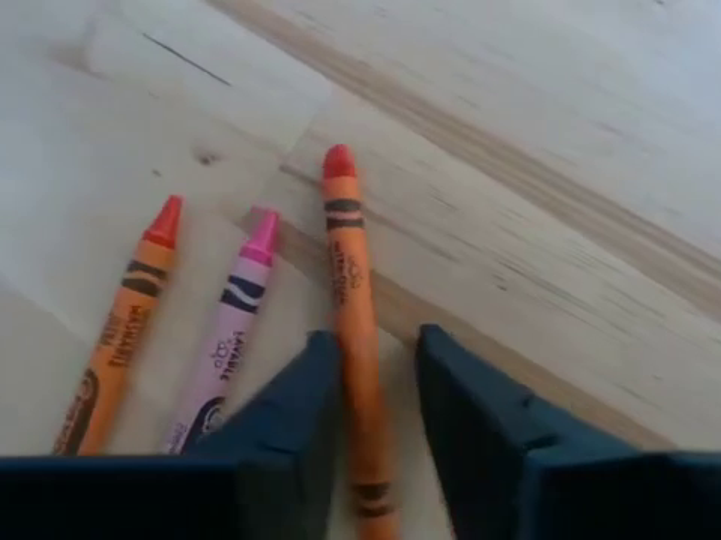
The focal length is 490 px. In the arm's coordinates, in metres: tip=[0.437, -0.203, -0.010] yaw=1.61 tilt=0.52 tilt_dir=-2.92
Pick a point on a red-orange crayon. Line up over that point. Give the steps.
Red-orange crayon: pixel (349, 270)
Where the gripper would land: (387, 353)
Offset right in the image ≈ -0.007 m
Offset up in the image ≈ 0.016 m
Image right, in the arm's axes = (cos(yaw), sin(yaw)) = (cos(1.61), sin(1.61)) = (-0.039, 0.999)
Image up, in the arm's axes = (-sin(yaw), cos(yaw)) = (-0.999, -0.039)
Move = offset right * image right + offset up * image up = -0.007 * (-0.039, 0.999) + 0.016 * (-0.999, -0.039) = (-0.016, -0.008) m
Target = tip + move = (0.437, -0.203) + (-0.016, -0.008) = (0.421, -0.211) m
Length of the move = sqrt((-0.016)^2 + (-0.008)^2) = 0.018 m
Lined up before the move (within 0.02 m)? 0.018 < 0.02, so yes
